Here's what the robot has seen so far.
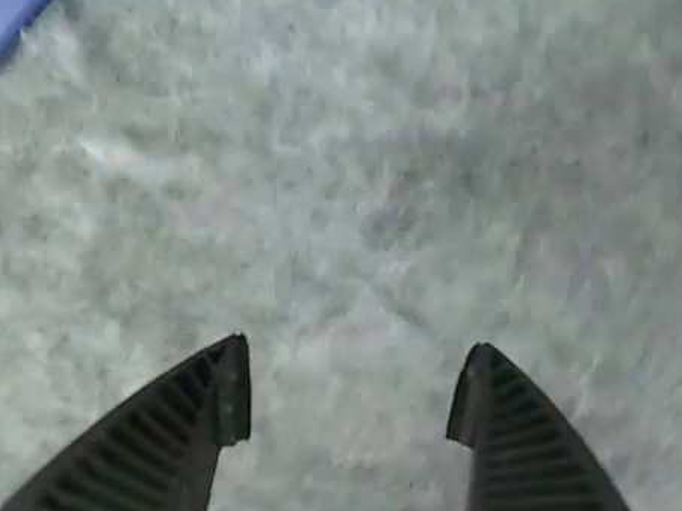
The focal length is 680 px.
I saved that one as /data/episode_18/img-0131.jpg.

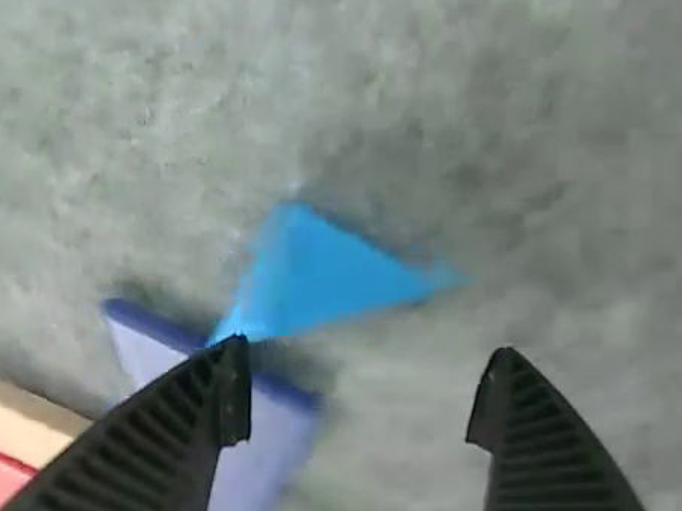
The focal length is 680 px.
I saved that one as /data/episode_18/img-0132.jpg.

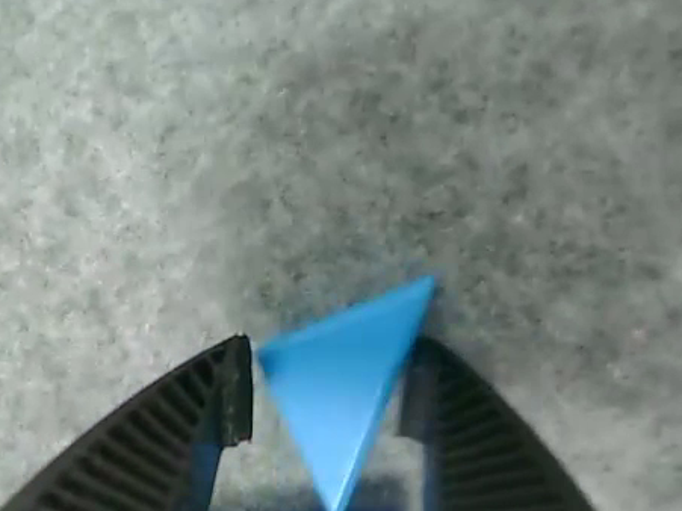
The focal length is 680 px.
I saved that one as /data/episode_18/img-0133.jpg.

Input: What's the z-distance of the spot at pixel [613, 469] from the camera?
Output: 11.9 centimeters
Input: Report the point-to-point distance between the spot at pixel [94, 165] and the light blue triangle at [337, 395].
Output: 6.4 centimeters
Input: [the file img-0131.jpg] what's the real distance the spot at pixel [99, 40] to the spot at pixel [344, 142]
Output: 6.3 centimeters
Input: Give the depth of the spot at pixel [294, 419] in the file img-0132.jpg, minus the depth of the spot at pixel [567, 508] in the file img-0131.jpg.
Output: 5.4 centimeters
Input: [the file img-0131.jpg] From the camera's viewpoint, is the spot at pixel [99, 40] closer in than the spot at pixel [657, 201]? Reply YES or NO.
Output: YES
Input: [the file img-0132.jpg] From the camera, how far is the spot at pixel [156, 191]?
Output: 13.9 centimeters
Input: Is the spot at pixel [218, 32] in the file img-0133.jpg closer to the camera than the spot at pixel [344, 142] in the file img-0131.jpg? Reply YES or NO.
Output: YES
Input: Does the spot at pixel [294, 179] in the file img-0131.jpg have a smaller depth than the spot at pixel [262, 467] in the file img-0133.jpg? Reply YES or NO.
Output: NO
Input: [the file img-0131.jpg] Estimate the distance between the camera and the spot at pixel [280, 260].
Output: 17.8 centimeters
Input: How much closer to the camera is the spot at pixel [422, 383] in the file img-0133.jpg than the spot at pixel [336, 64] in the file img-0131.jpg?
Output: 5.3 centimeters
